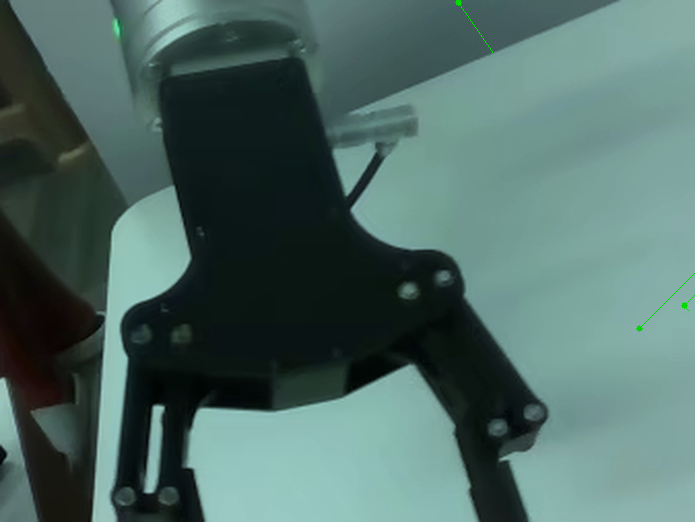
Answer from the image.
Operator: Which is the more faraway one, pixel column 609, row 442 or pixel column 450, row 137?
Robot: pixel column 450, row 137
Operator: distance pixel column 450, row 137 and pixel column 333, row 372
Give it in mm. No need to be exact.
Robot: 362 millimeters
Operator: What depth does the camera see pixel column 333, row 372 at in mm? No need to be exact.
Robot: 333 millimeters
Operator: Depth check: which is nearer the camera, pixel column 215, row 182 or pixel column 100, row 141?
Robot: pixel column 215, row 182
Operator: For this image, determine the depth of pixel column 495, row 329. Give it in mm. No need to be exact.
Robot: 545 millimeters
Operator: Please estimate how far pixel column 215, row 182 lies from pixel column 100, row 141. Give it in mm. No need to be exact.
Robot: 460 millimeters
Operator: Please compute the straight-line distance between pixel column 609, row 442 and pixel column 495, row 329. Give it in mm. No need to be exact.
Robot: 89 millimeters
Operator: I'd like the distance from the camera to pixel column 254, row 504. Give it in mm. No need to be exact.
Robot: 517 millimeters
